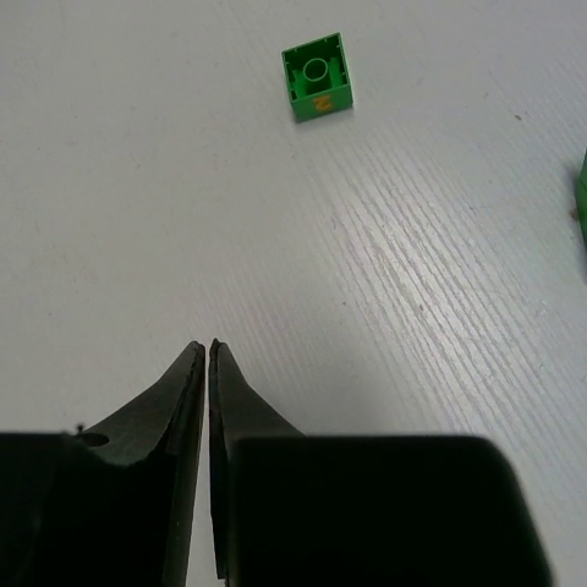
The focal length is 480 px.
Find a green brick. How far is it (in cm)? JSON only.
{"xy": [316, 66], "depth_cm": 25.6}
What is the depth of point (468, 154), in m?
0.241
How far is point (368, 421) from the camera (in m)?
0.240
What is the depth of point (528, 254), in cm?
22.6
